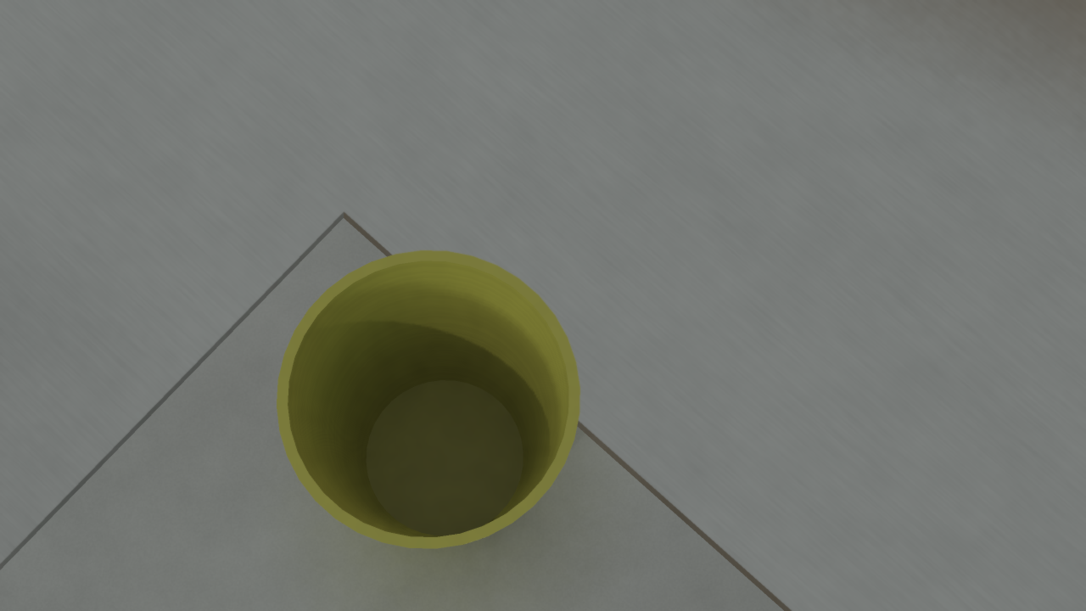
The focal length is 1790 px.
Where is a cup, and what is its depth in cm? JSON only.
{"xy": [428, 399], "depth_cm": 58.2}
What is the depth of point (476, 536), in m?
0.468
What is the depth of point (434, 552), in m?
0.574
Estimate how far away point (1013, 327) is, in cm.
148.5
